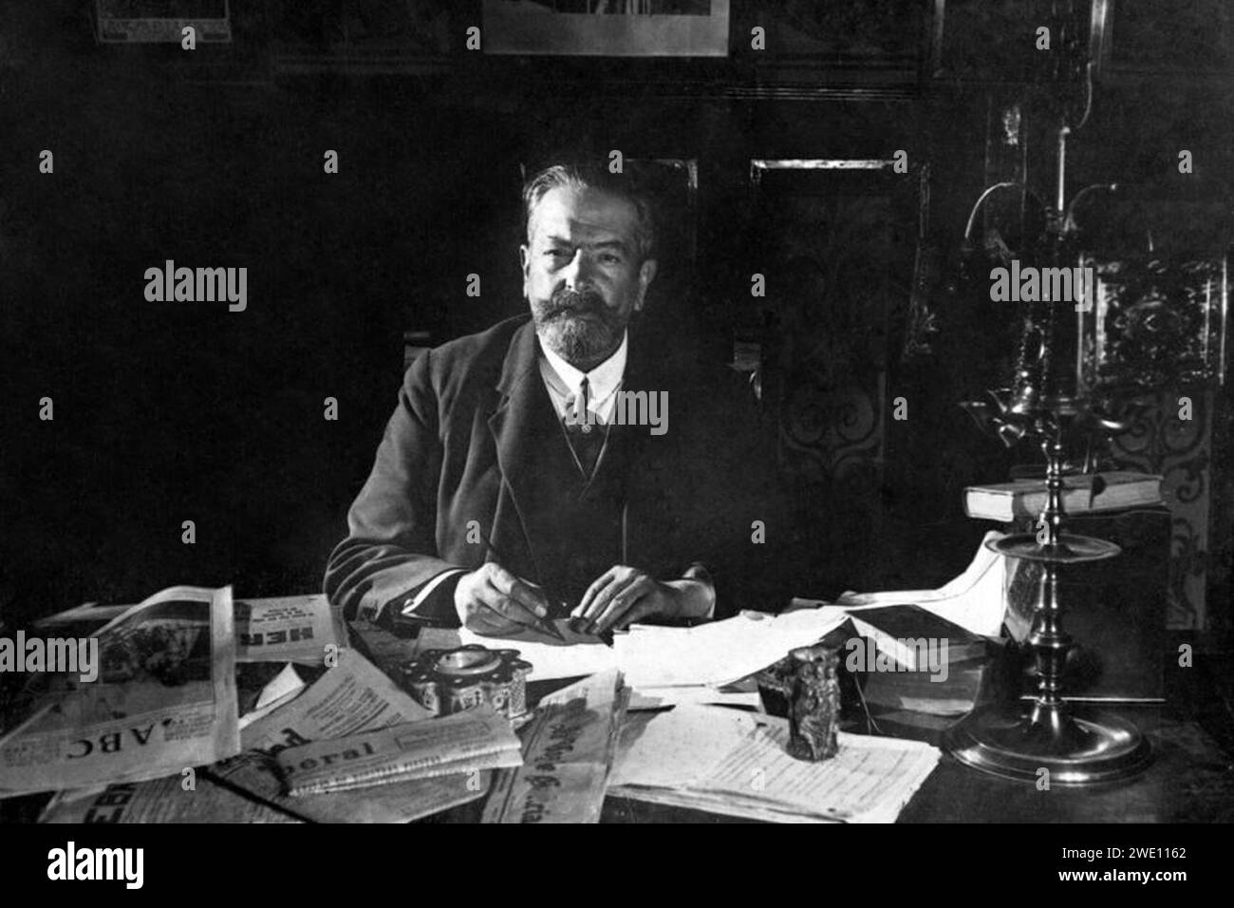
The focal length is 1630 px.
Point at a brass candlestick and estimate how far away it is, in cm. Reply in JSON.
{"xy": [1050, 717], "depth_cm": 162.7}
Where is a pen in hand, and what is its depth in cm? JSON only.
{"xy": [530, 614], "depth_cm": 186.6}
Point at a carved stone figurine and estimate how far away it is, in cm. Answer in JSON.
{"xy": [813, 703], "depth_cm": 161.2}
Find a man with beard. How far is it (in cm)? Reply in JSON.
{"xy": [558, 450], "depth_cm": 187.9}
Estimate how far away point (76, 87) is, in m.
1.82
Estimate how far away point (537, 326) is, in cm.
186.3
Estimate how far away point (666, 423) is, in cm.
186.6
